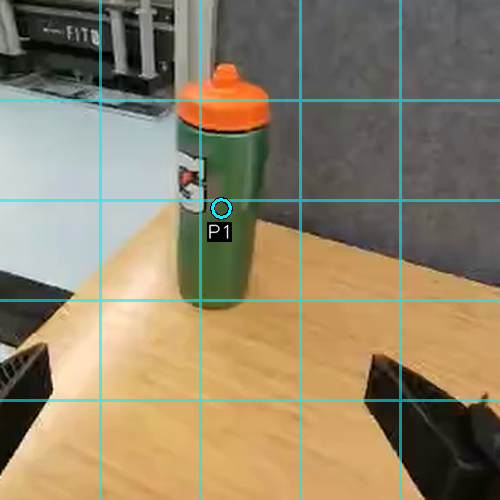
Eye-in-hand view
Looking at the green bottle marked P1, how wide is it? 69 millimetres
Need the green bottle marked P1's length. 224 millimetres
